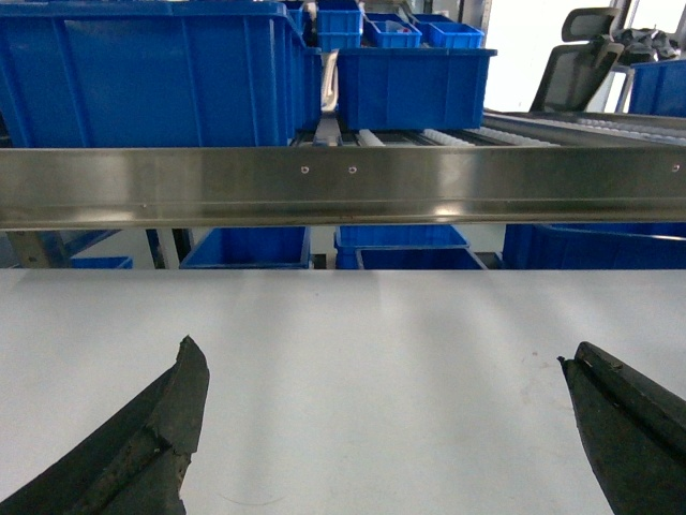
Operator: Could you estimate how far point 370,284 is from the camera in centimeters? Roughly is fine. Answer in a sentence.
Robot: Along the camera's viewing axis, point 370,284 is 60 centimeters out.
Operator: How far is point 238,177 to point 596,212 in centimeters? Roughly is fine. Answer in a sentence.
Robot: From point 238,177 to point 596,212 it is 46 centimeters.
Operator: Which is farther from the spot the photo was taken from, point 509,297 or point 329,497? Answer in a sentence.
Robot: Between point 509,297 and point 329,497, the greater distance from the camera belongs to point 509,297.
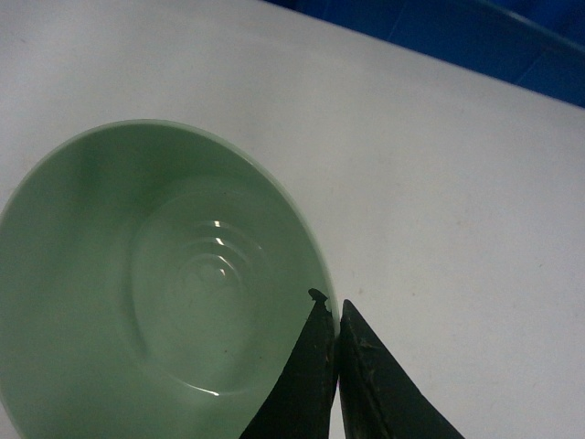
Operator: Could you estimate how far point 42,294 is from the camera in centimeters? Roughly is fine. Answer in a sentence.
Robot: Along the camera's viewing axis, point 42,294 is 13 centimeters out.
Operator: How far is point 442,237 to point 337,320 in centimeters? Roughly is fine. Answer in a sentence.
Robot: From point 442,237 to point 337,320 it is 18 centimeters.
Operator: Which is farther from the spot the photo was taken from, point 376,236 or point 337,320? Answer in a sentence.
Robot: Between point 376,236 and point 337,320, the greater distance from the camera belongs to point 376,236.
